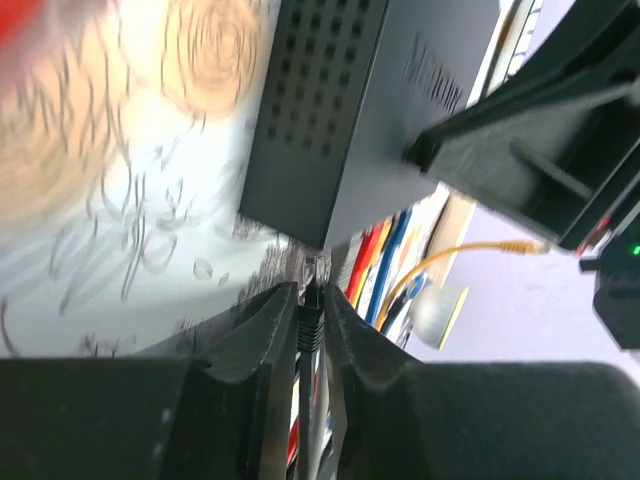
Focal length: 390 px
**Estimate the distance between the camera and the black plug near column 309, row 330. Give it in centimeters. Round it.**
13 centimeters

**Where along the depth axis is the spot at column 120, row 174, counting from the camera in centimeters? Round it.**
7 centimeters

**Find the distance between the black plug near column 309, row 330 and the spot at column 120, row 174. Give it in centimeters. Round it.**
8 centimeters

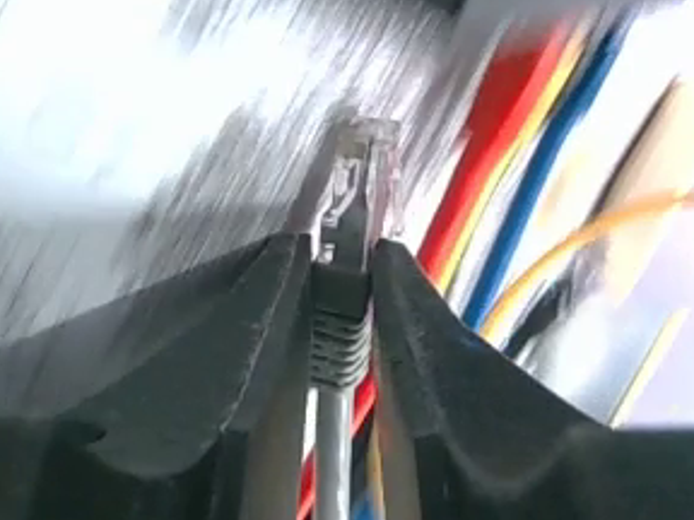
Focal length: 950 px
**Estimate the distance between the camera and the spot at column 54, row 155. Give it in centimeters. Round it.**
9 centimeters

**Where along the depth axis is the spot at column 210, row 261, counting from the camera in centimeters? Round it.**
13 centimeters

**Find the distance between the spot at column 475, row 417 and the spot at column 507, row 119. Give it in centimeters. Round it.**
10 centimeters

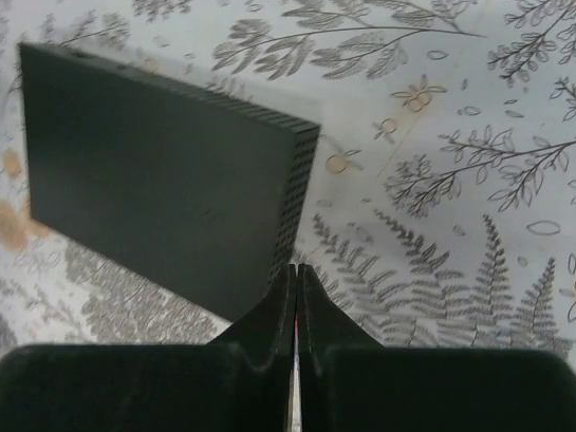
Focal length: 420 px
**Estimate the distance between the camera and the switch near column 153, row 186. Give it in centimeters. Round it.**
19 centimeters

**Where along the depth axis is the spot at column 175, row 124, counting from the camera in centimeters? Round it.**
18 centimeters

**Find the distance between the spot at column 366, row 202 and the spot at column 575, row 63. Give it in centimeters. Round it.**
9 centimeters

